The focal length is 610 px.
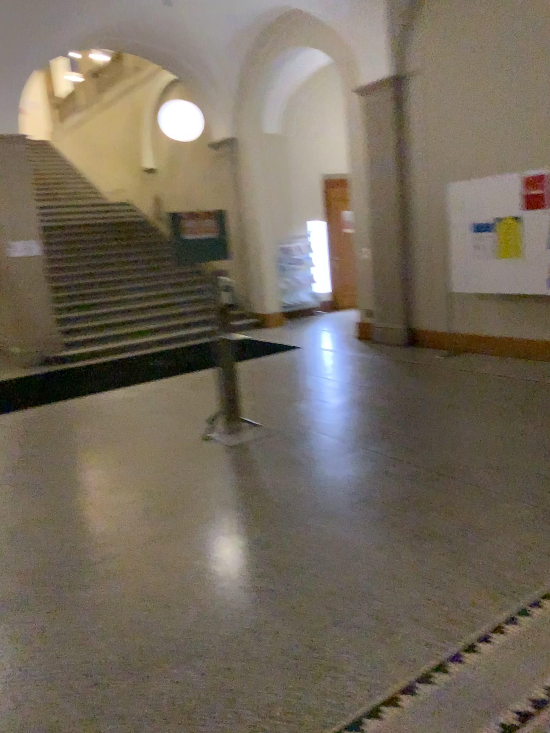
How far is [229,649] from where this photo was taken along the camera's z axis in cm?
233

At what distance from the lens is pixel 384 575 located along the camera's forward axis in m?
2.74

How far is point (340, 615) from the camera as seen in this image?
248cm

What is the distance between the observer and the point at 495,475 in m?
3.71

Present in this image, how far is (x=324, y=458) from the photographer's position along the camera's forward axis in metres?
4.23

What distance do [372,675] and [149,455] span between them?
9.25 feet

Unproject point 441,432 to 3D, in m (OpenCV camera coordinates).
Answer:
(1.24, 0.55, 4.51)

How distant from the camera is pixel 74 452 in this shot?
4.84 meters

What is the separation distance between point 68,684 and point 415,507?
6.42ft

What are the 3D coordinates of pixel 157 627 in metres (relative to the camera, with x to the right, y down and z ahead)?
(-0.48, 1.11, 2.51)

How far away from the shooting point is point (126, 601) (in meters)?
2.72

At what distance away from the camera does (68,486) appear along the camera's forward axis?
4.13 m

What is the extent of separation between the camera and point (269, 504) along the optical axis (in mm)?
3600

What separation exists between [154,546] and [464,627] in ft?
5.26

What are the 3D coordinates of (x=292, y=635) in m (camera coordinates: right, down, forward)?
(0.07, 1.09, 2.38)

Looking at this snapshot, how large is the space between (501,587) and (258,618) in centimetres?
104

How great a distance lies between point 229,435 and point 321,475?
1.13m
